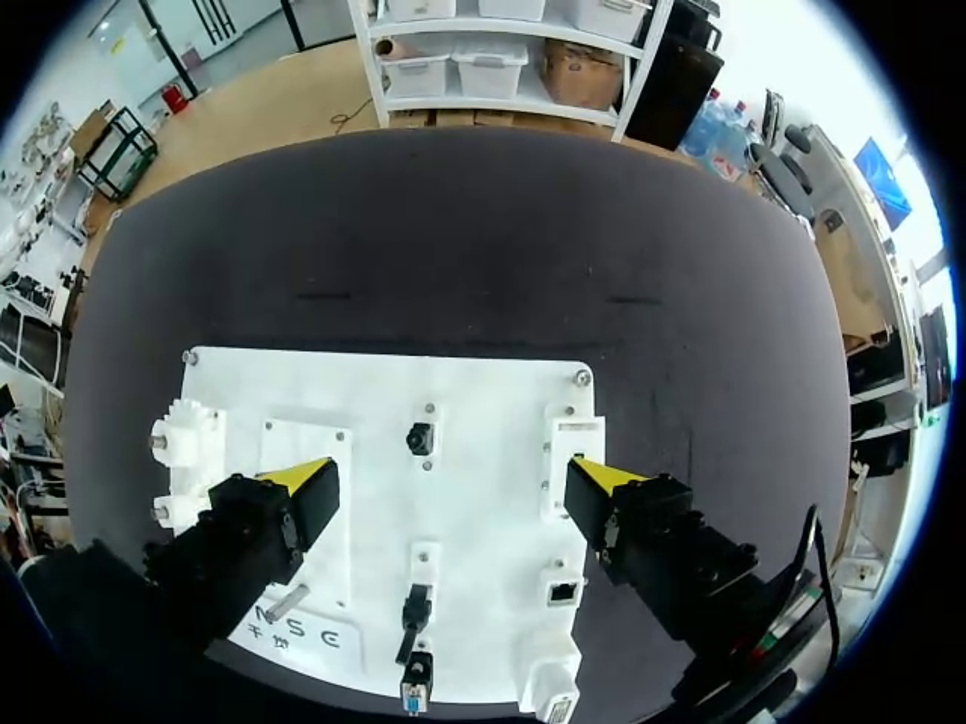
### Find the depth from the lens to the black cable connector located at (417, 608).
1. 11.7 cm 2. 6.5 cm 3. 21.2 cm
1

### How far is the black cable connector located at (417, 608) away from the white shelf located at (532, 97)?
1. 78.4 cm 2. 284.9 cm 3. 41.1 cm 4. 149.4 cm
4

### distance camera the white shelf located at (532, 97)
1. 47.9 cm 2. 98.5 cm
2

